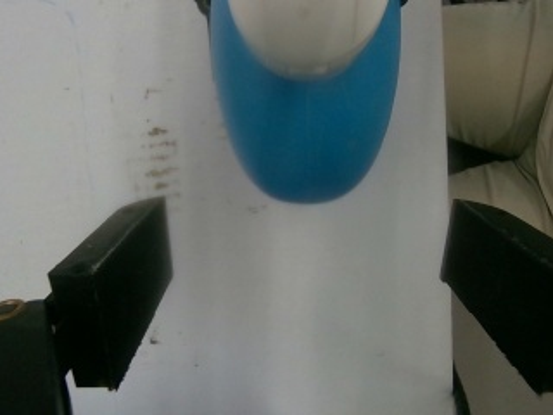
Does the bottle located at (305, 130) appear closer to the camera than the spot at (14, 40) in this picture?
yep
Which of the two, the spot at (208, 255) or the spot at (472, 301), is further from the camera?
the spot at (208, 255)
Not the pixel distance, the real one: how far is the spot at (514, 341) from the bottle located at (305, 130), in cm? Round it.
around 7 centimeters
